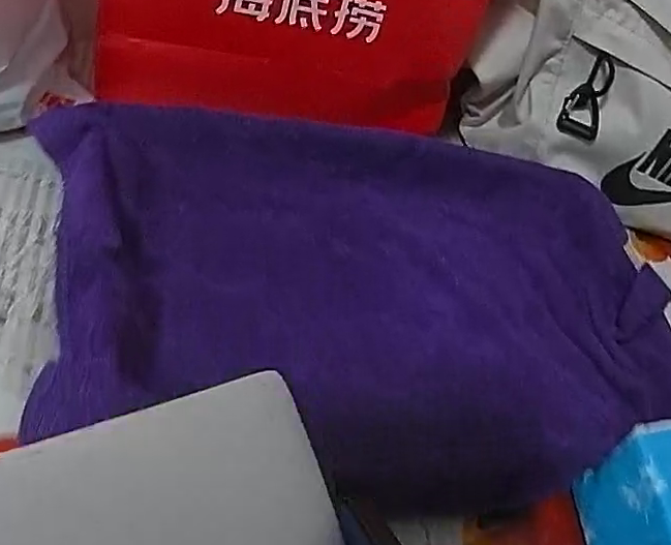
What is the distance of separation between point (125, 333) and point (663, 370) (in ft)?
0.997

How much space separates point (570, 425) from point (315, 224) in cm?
17.2

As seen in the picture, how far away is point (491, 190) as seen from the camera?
409 mm

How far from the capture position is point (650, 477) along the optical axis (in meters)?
0.240

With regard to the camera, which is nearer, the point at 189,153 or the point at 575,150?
the point at 189,153

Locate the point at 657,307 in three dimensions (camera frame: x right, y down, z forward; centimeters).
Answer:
(20.4, 1.5, 36.0)

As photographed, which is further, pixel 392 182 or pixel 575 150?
pixel 575 150

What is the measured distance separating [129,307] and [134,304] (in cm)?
1.3

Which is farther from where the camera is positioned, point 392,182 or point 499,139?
point 499,139

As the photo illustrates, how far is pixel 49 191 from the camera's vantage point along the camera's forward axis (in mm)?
301

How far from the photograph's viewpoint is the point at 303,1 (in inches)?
13.31

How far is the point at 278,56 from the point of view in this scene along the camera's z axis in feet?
1.183

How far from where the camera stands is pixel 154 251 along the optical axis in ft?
0.949

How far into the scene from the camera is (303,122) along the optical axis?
13.85 inches

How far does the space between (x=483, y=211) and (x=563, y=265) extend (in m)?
0.064

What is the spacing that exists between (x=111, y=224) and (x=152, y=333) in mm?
49

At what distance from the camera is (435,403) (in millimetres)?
289

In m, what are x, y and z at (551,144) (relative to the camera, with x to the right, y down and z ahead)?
(0.159, -0.091, 0.431)

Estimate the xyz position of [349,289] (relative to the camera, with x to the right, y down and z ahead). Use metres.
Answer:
(0.007, 0.008, 0.321)

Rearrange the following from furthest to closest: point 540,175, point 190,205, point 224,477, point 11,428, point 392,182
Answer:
point 540,175 → point 392,182 → point 190,205 → point 11,428 → point 224,477

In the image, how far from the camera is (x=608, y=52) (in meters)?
0.398

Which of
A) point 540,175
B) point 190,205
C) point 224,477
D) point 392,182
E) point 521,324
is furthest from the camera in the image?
point 540,175

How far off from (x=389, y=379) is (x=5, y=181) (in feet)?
0.712
